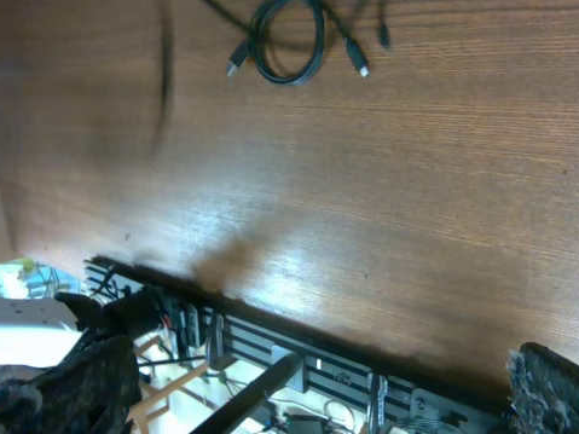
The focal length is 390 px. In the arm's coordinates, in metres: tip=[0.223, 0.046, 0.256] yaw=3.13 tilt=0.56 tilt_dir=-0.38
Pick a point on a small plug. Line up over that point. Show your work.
Small plug: pixel (354, 52)
Going straight down, the gripper lands at: (497, 193)
Gap right in the image ≈ -0.130 m
Gap up in the image ≈ 0.117 m
Image right, in the arm's axes = (cos(yaw), sin(yaw)) = (cos(3.13), sin(3.13)) = (-1.000, 0.012)
Image up, in the arm's axes = (-sin(yaw), cos(yaw)) = (-0.012, -1.000)
Move = gap right * image right + gap up * image up = -0.130 * (-1.000, 0.012) + 0.117 * (-0.012, -1.000) = (0.129, -0.119) m
New position = tip + move = (0.223, 0.046) + (0.129, -0.119) = (0.352, -0.073) m
Length of the move = sqrt(0.129^2 + (-0.119)^2) = 0.176 m
Lined up already (within 0.02 m)? 0.176 >= 0.02, so no
